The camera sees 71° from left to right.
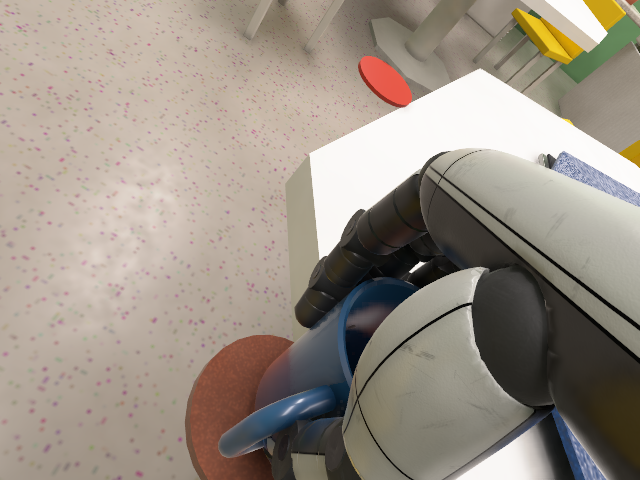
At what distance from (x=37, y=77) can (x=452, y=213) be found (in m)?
1.404

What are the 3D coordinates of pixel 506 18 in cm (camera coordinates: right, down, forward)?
(160.2, -190.2, 385.5)

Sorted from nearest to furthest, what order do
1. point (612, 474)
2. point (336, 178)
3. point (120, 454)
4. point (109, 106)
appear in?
point (612, 474)
point (336, 178)
point (120, 454)
point (109, 106)

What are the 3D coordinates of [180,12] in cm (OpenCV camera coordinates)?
(-52.9, -86.2, 170.1)

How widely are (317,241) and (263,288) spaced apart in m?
0.889

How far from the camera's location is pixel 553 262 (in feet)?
0.305

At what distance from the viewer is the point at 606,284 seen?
0.267 ft

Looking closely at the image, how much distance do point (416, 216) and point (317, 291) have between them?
8.4 centimetres

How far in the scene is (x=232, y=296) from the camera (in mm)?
1181

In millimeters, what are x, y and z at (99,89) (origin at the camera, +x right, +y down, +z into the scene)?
(-638, -436, 1299)

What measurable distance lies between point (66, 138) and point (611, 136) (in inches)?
131.41

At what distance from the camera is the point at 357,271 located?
0.758 feet

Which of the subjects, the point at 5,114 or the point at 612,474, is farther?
the point at 5,114

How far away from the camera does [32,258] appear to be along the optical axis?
0.963 meters

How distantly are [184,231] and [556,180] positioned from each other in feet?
3.841

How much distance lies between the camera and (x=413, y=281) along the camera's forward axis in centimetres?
25.9

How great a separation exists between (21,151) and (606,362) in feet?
4.190

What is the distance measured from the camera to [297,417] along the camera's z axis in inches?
7.00

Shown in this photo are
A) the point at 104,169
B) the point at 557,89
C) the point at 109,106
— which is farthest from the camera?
the point at 557,89

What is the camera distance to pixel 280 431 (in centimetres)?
18.7

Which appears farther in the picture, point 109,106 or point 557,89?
point 557,89

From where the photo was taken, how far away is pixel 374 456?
11.9cm

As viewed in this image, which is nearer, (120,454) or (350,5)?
(120,454)
